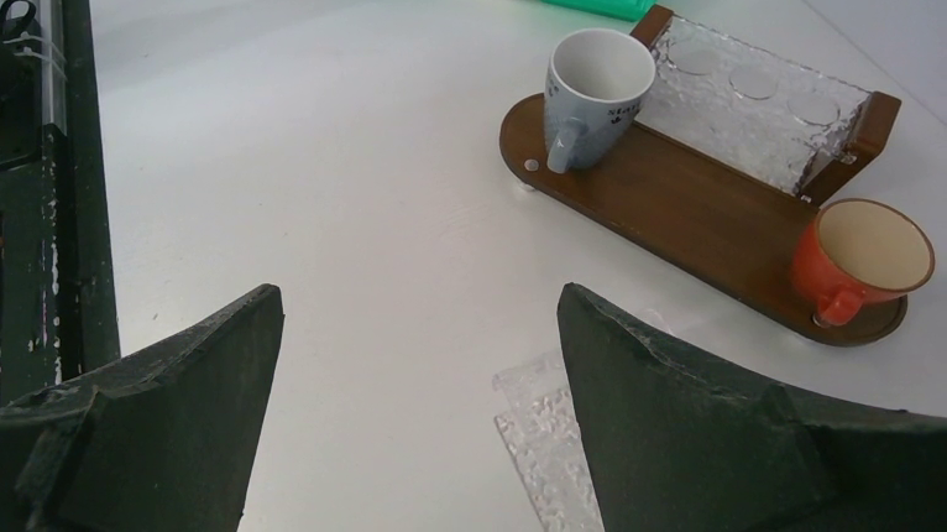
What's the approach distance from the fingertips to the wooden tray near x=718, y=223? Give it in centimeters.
17.1cm
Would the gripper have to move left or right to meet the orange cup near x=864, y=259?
right
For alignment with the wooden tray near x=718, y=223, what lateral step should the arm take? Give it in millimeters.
217mm to the right
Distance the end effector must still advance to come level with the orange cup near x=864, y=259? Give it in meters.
0.108m
